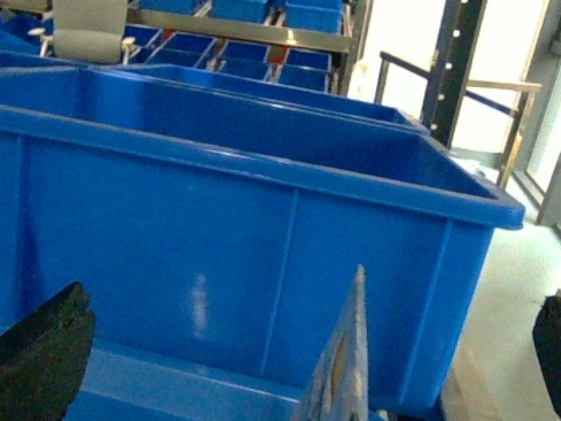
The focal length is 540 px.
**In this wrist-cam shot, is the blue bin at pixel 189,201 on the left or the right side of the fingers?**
Left, that's it.

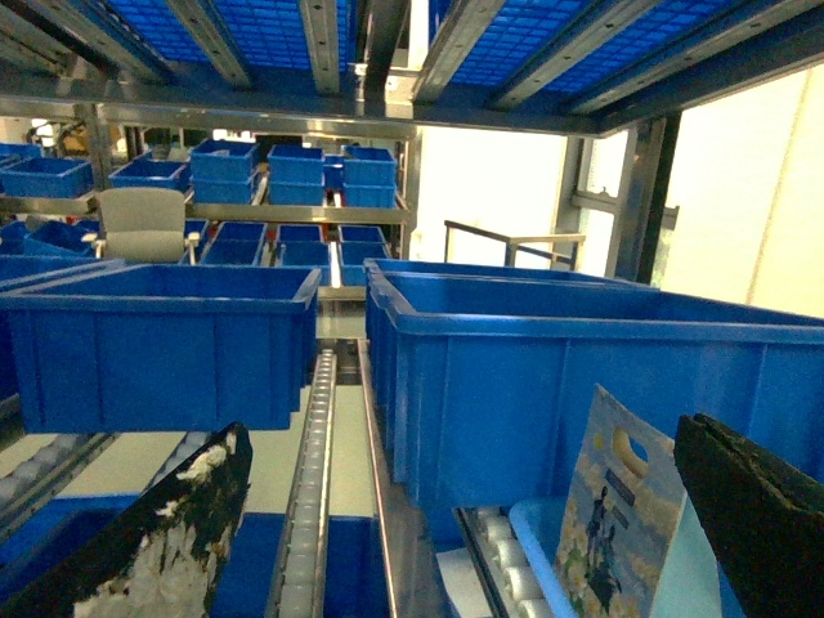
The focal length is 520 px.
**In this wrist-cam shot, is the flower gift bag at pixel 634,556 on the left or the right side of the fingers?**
Right, that's it.

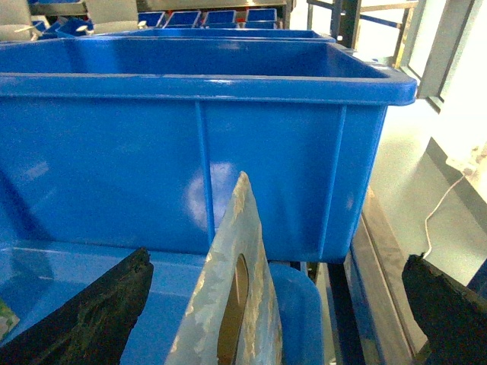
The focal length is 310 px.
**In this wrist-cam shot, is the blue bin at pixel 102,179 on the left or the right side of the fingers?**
Left, that's it.

